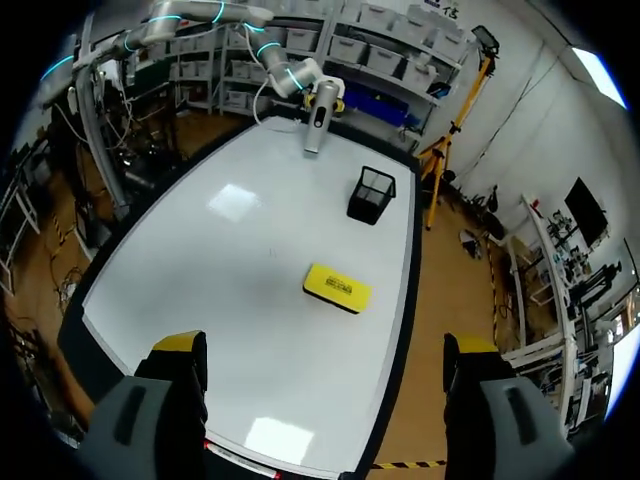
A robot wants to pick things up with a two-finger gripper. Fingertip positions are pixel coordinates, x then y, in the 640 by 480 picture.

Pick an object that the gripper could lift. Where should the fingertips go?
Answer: [[354, 187], [392, 202]]

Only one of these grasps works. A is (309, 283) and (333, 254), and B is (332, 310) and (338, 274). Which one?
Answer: B

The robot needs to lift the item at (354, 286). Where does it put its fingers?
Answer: [[324, 312], [347, 273]]

